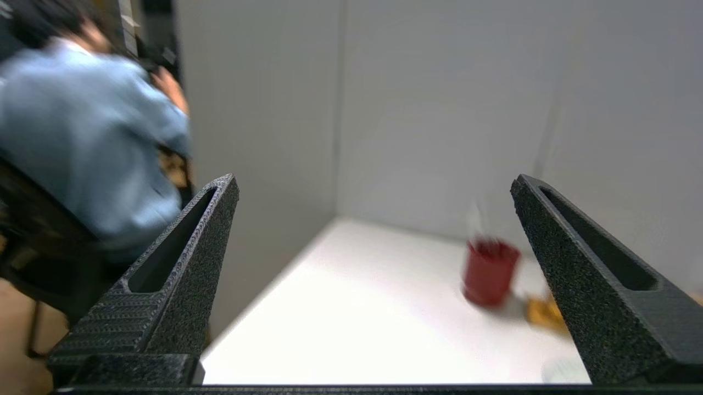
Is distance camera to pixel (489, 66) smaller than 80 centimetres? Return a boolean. true
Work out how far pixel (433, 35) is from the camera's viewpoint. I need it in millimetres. 640
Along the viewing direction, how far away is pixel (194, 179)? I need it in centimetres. 99.5
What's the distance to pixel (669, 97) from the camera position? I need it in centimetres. 54.8
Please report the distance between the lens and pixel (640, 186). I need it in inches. 23.8
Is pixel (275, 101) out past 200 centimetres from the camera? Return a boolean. false
